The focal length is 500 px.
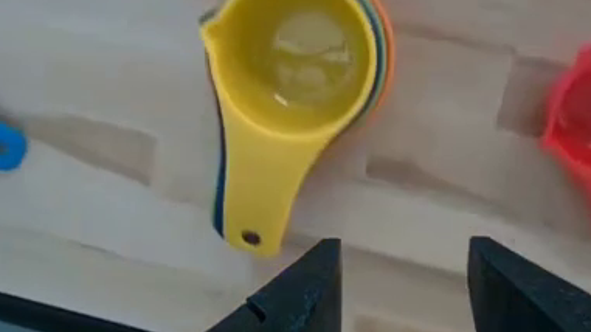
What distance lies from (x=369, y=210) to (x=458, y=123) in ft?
0.23

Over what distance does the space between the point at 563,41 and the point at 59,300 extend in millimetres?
352

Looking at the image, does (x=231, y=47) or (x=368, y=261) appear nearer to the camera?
(x=231, y=47)

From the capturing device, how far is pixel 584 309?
0.07m

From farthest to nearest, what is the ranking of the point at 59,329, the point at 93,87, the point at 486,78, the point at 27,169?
1. the point at 59,329
2. the point at 27,169
3. the point at 93,87
4. the point at 486,78

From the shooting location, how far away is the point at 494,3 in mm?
249

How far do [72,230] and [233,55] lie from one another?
183 mm

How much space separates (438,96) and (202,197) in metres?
0.15

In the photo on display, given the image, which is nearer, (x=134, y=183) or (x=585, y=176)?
(x=585, y=176)

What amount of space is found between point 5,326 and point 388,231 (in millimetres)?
275

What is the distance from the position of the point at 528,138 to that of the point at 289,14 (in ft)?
0.47

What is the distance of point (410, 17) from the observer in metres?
0.26

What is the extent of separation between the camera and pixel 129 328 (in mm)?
351

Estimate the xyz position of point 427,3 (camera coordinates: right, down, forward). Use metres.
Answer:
(0.069, -0.085, 0.256)

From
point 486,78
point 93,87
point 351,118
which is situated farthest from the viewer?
point 93,87

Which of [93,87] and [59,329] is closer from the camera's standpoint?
[93,87]

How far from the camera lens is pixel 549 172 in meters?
0.26

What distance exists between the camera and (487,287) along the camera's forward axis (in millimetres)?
88

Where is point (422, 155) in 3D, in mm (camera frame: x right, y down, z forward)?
(72, -6, 276)

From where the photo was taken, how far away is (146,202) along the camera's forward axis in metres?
0.32

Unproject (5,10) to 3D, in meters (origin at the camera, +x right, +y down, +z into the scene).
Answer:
(-0.165, -0.090, 0.314)

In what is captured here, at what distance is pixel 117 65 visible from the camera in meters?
0.31

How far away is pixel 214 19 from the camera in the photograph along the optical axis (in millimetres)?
220
